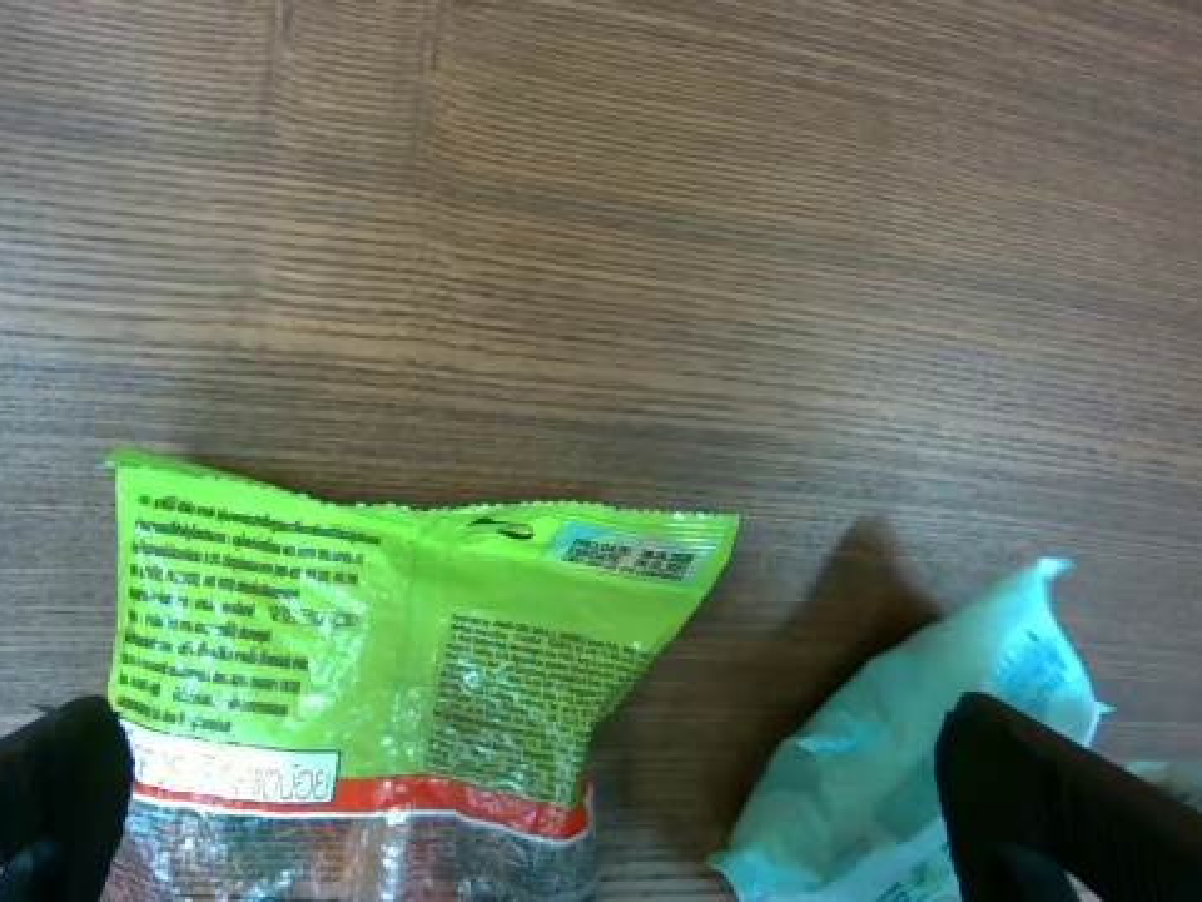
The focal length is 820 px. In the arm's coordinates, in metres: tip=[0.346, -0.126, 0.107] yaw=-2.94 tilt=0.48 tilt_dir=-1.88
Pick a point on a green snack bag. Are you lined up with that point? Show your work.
Green snack bag: at (381, 655)
Going straight down, the gripper lands at: (433, 586)
Offset right in the picture ≈ -0.011 m
Offset up in the picture ≈ -0.015 m
Picture right, in the arm's axes = (cos(yaw), sin(yaw)) = (cos(-2.94), sin(-2.94)) = (-0.980, -0.200)
Picture up, in the arm's axes = (-sin(yaw), cos(yaw)) = (0.200, -0.980)
Move = offset right × picture right + offset up × picture up = -0.011 × (-0.980, -0.200) + (-0.015) × (0.200, -0.980) = (0.008, 0.017) m
New position = tip + move = (0.346, -0.126) + (0.008, 0.017) = (0.354, -0.109) m
Length of the move = √(0.008² + 0.017²) = 0.019 m
Lined up (within 0.02 m)? 0.019 < 0.02, so yes
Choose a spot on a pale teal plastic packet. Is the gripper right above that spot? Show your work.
Pale teal plastic packet: at (840, 838)
Going straight down, the gripper lands at: (433, 586)
Offset right in the picture ≈ 0.107 m
Offset up in the picture ≈ -0.072 m
Picture right, in the arm's axes = (cos(yaw), sin(yaw)) = (cos(-2.94), sin(-2.94)) = (-0.980, -0.200)
Picture up, in the arm's axes = (-sin(yaw), cos(yaw)) = (0.200, -0.980)
Move = offset right × picture right + offset up × picture up = 0.107 × (-0.980, -0.200) + (-0.072) × (0.200, -0.980) = (-0.119, 0.049) m
New position = tip + move = (0.346, -0.126) + (-0.119, 0.049) = (0.227, -0.077) m
Length of the move = √((-0.119)² + 0.049²) = 0.129 m
Lined up (within 0.02 m)? 0.129 ≥ 0.02, so no
